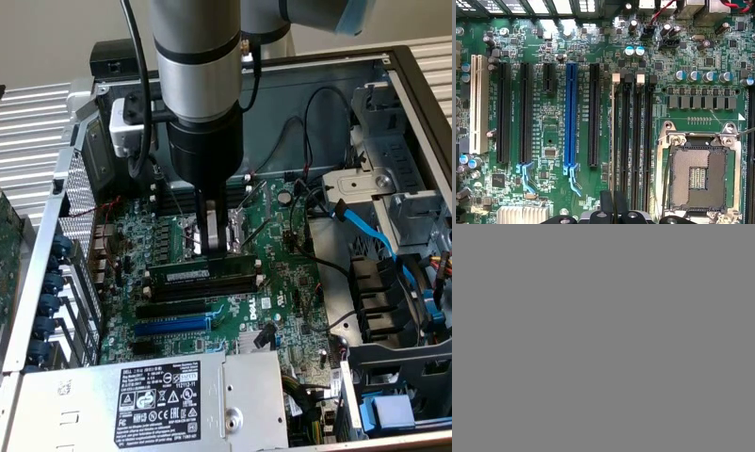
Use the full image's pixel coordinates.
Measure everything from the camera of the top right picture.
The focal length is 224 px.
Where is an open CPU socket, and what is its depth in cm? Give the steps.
Position in the image: (697, 176)
Opposite edges: (655, 174), (739, 176)
Apparent size = √((739 - 655)² + (176 - 174)²) = 84 px
Real size ≈ 7.7 cm
Distance = focal length × real size / apparent size = 224 × 7.7 / 84 = 20.5 cm
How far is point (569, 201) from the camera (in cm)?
20.4
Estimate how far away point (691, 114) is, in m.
0.201
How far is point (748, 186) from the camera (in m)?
0.201
